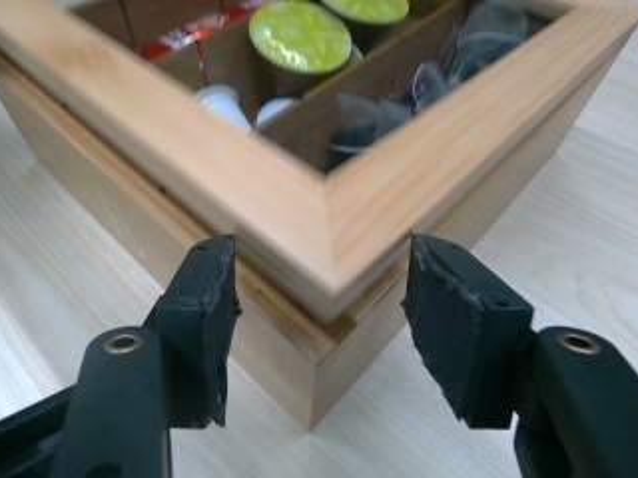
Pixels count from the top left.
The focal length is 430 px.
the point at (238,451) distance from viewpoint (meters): 0.165
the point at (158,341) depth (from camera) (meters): 0.063
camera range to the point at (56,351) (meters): 0.184
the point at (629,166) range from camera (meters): 0.277
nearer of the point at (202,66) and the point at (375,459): point at (375,459)
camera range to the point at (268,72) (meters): 0.223
